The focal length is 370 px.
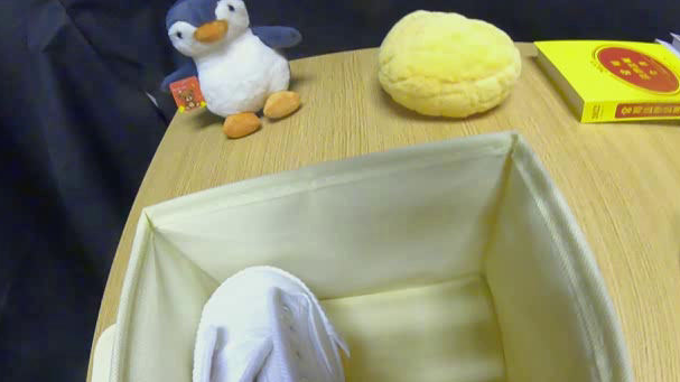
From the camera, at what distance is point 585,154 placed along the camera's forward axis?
0.353 meters

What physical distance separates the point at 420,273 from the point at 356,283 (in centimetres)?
4.8

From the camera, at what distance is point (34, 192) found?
0.570m

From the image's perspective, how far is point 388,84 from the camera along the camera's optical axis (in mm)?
390

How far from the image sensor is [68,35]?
53.2 centimetres

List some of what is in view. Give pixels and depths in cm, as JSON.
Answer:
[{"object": "open box", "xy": [564, 300], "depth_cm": 12.3}]

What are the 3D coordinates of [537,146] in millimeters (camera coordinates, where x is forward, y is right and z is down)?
(372, 221, -66)

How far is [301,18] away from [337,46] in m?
0.093

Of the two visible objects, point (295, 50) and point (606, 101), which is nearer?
point (606, 101)

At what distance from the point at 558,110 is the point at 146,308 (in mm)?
487

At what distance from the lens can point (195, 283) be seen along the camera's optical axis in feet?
0.672

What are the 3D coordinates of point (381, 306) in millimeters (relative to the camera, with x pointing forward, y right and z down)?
(275, 33, 103)

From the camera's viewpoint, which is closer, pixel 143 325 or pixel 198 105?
pixel 143 325

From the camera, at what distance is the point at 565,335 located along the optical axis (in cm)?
12.1

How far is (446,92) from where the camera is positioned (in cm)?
36.5

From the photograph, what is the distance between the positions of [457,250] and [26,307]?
0.763m

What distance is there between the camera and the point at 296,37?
428mm

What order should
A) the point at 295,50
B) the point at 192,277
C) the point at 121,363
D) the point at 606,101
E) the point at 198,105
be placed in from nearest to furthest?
the point at 121,363, the point at 192,277, the point at 606,101, the point at 198,105, the point at 295,50
